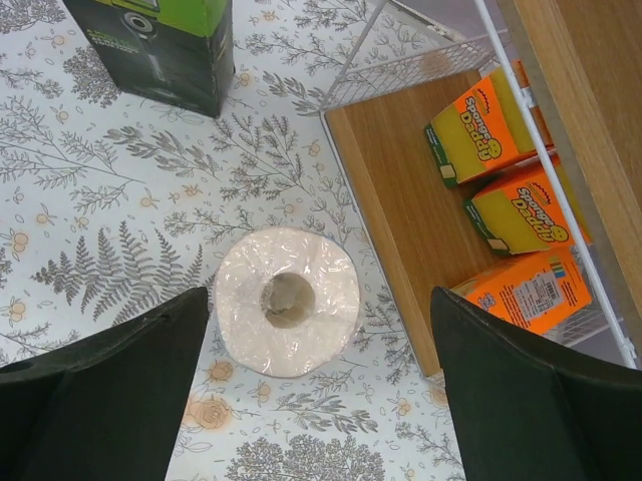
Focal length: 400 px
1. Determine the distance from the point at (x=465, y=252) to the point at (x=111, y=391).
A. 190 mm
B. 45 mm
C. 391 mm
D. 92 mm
C
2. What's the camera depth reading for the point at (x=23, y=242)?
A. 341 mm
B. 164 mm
A
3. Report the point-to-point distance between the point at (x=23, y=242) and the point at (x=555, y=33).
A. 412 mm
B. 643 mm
A
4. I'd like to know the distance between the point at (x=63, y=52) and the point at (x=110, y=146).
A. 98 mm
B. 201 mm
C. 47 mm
A
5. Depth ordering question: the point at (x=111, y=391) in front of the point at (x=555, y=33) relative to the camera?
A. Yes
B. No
A
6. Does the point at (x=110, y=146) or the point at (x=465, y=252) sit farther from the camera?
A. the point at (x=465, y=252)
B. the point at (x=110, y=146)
A
